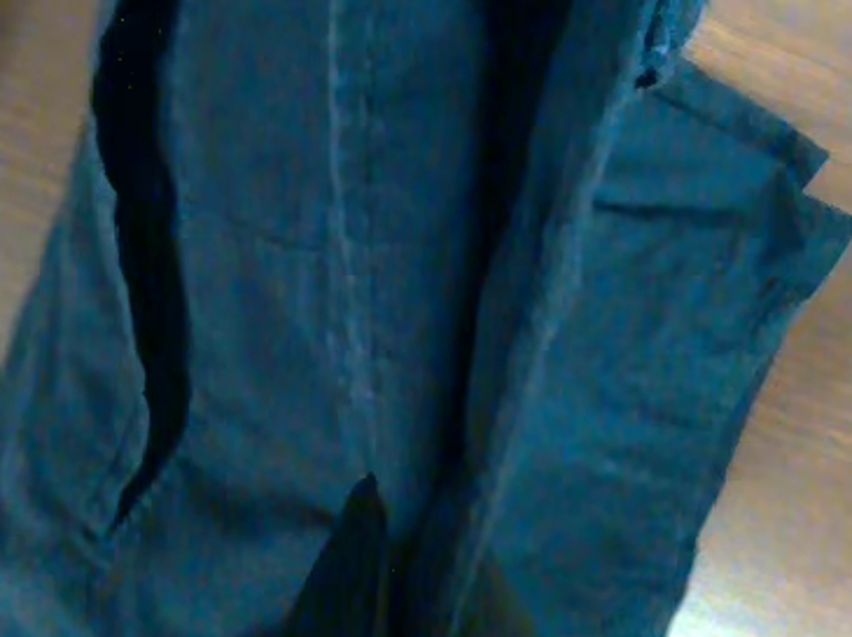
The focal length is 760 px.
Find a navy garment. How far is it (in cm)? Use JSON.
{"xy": [218, 460], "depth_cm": 28.6}
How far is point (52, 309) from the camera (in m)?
0.28
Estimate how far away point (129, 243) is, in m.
0.28
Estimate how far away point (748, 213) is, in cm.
33.7
